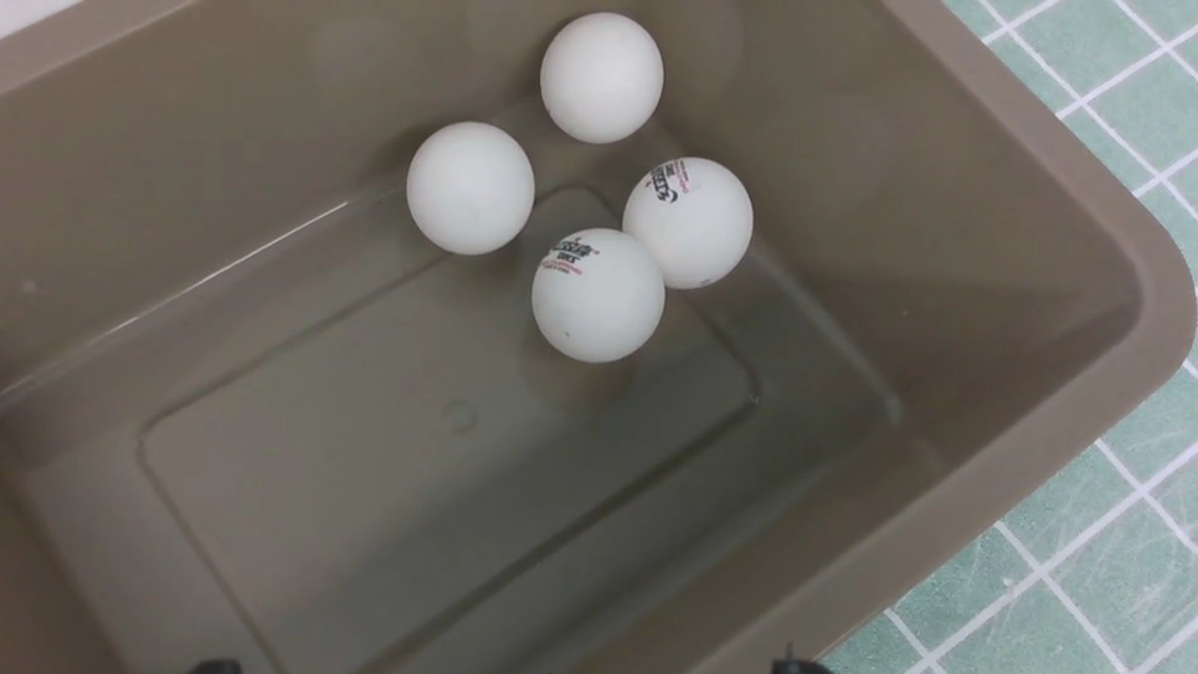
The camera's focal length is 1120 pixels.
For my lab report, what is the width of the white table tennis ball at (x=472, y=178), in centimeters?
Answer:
About 3.9 cm
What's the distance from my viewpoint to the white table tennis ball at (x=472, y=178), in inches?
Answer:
About 13.2 in
